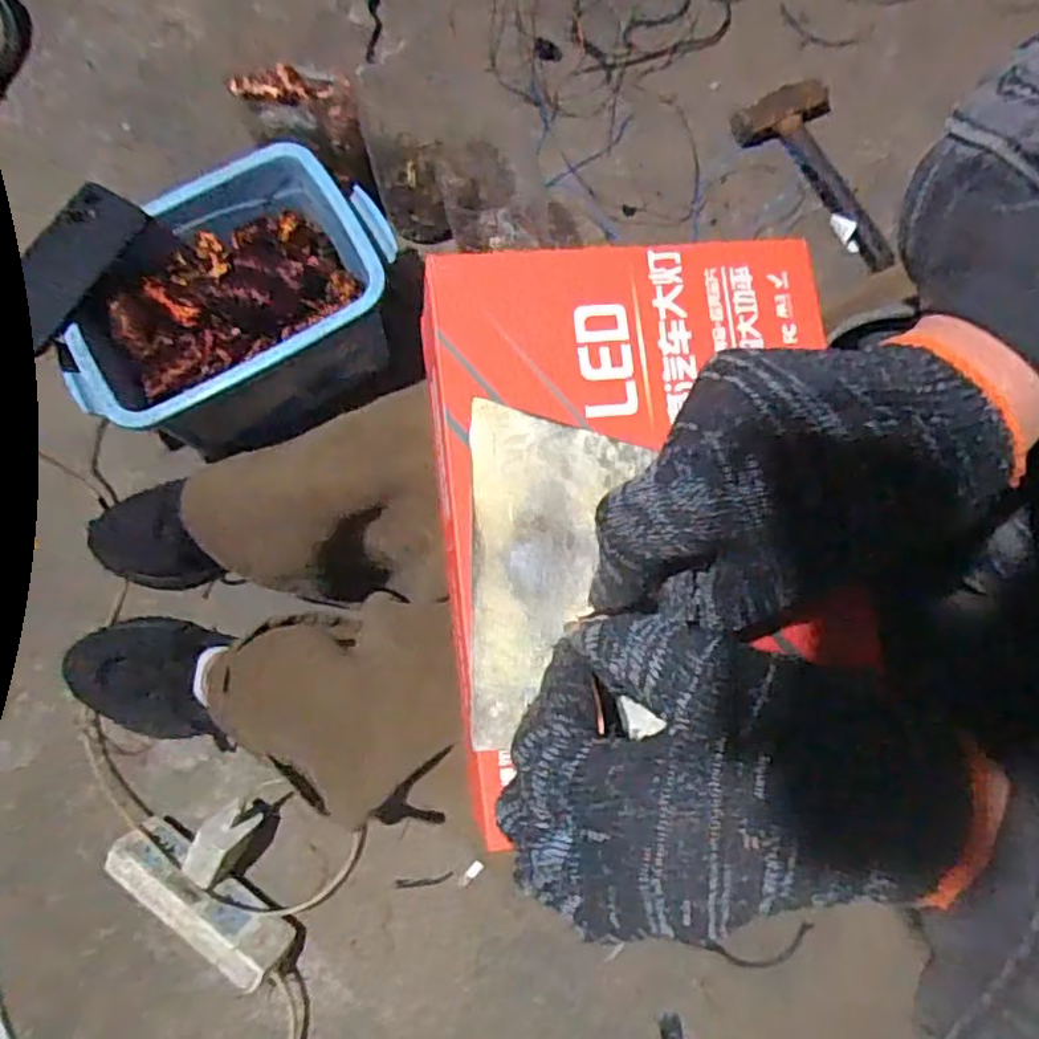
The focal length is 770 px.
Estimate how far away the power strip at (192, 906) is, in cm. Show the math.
Edge pixels: (123, 835), (276, 967)
True span ≈ 17.6 cm
Span in the image = sqrt((276 - 123)^2 + (967 - 835)^2) = 202 px
Distance from the camera = focal length * true span / span in the image = 770 * 17.6 / 202 = 67.1 cm
